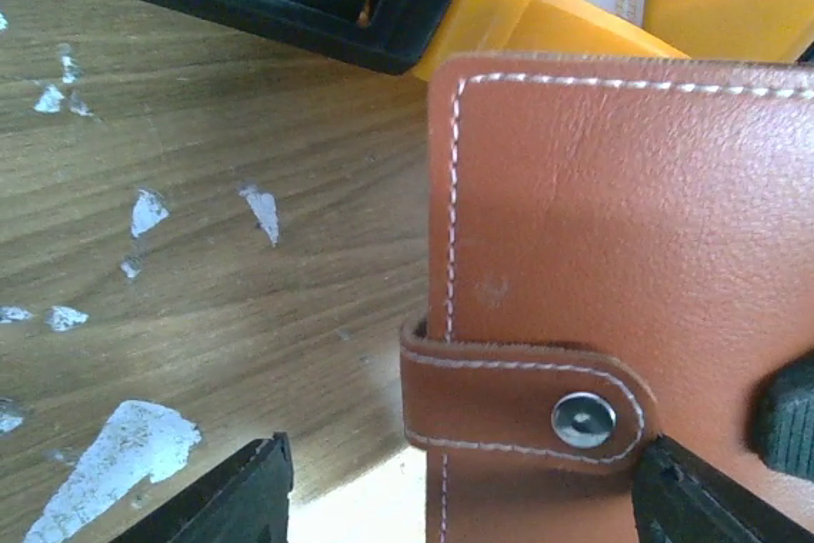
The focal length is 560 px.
Reading the photo left to right like a line of English text, do you come to the brown leather card holder seen at [654, 230] before or after the photo's centre? Return JSON.
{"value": "after"}
Would someone who claims the metal snap lies left of the image centre be mistaken? Return JSON.
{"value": "yes"}
Swinging the camera right or left would put the brown leather card holder seen at [654, 230] farther from the centre of view. Which is it? Return JSON.
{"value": "left"}
